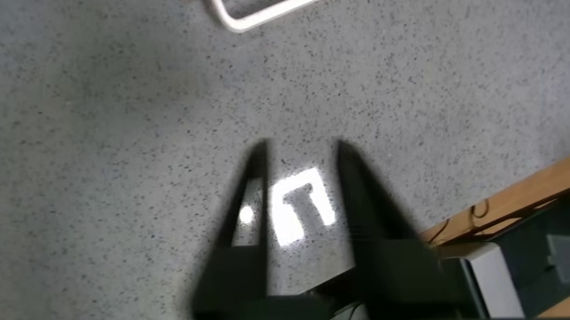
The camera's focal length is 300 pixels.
Looking at this photo, what's the depth of the handle at (x=266, y=14) (cm)? A rough figure will do.
Answer:
About 26 cm.
depth from camera for the surface at (x=491, y=14)
Report lengths in cm. A rough figure will do.
Answer:
About 36 cm.
ok so the surface at (x=106, y=80) and the surface at (x=421, y=207), which one is further away from the camera in this shot
Answer:
The surface at (x=421, y=207).
Work out which of the surface at (x=218, y=193) and the surface at (x=568, y=200) is closer to the camera.
Answer:
The surface at (x=218, y=193).
Find the distance between the surface at (x=362, y=105) and the camera. Report lengths in cm. A rough figure will do.
Answer:
About 34 cm.
The handle at (x=266, y=14) and the surface at (x=106, y=80): distance (cm)? A rough figure will do.
Answer:
About 16 cm.
What is the distance between the surface at (x=421, y=207) and the surface at (x=185, y=271), measured point to point (cm)? A rough figure will do.
Answer:
About 29 cm.
